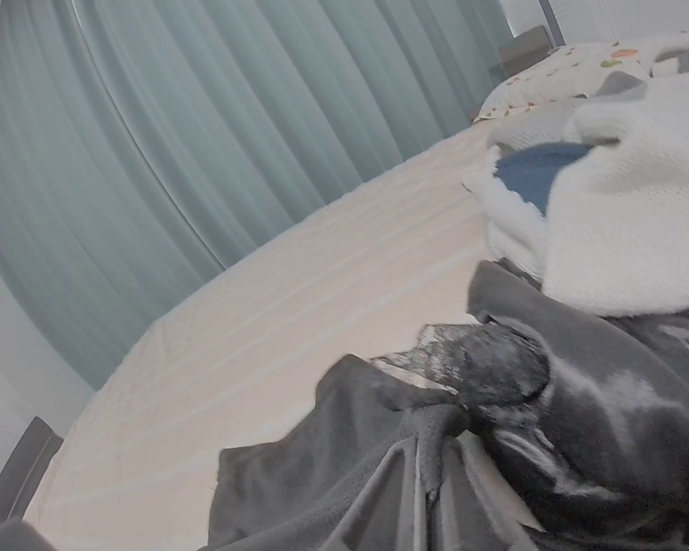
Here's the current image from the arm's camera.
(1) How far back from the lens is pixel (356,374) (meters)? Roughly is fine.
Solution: Approximately 0.19 meters.
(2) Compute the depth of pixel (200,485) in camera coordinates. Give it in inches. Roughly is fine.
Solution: It's roughly 8 inches from the lens.
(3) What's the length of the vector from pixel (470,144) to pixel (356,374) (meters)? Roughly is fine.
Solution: ~0.61 meters
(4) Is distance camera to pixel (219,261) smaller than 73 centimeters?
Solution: no
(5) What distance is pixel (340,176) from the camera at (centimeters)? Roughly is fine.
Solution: The camera is 131 centimeters from pixel (340,176).
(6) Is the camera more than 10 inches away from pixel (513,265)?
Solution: no
